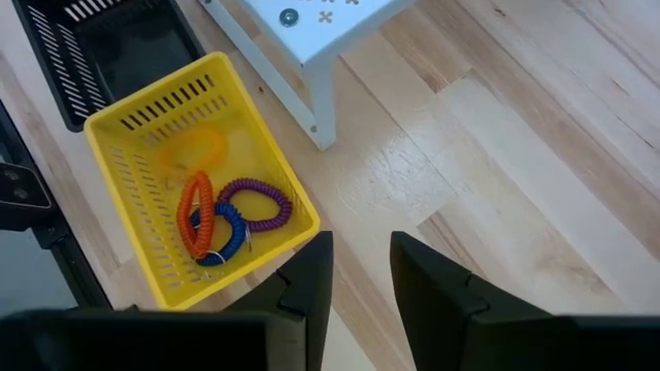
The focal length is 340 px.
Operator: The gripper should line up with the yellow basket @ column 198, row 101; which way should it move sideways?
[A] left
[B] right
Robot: A
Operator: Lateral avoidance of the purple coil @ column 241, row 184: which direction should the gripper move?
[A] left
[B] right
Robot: B
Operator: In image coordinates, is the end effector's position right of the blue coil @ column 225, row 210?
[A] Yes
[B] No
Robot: A
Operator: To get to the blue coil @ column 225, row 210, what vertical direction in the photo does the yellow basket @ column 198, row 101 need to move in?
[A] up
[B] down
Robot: B
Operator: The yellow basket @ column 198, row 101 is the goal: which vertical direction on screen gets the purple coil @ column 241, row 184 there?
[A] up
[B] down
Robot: A
